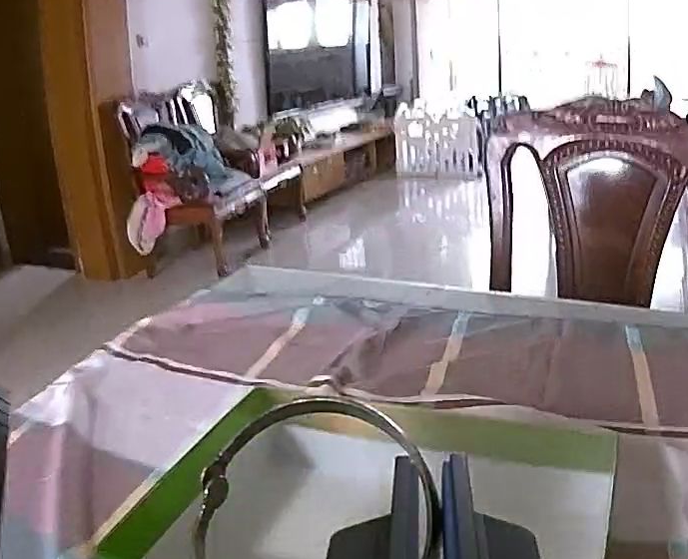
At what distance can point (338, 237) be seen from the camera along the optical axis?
373.3 cm

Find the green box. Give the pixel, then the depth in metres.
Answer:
(144,538), 0.347 metres

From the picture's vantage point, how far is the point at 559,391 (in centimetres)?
54.8

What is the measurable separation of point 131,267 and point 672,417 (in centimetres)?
330.2

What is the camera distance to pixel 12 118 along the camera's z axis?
11.653ft

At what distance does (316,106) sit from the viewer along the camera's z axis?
4821 millimetres

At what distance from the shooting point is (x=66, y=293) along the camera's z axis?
3.252 meters

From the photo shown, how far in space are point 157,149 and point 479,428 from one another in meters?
3.040

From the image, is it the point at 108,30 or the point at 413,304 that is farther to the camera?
the point at 108,30

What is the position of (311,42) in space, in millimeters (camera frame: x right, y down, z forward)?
(-309, -1923, 4751)

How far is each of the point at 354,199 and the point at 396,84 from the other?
1948 millimetres

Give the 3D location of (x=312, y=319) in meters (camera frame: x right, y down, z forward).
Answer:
(-0.039, 0.049, 0.750)

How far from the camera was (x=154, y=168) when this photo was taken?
309.4 centimetres

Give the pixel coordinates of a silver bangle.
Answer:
[264,458]

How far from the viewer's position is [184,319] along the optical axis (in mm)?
789

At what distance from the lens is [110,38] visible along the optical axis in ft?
10.049

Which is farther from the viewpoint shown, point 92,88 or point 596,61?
point 596,61

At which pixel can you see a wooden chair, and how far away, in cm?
(603, 229), 96.8 cm

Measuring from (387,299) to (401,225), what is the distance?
10.114ft

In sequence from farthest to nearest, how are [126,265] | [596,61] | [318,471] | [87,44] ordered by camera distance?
[596,61] → [126,265] → [87,44] → [318,471]
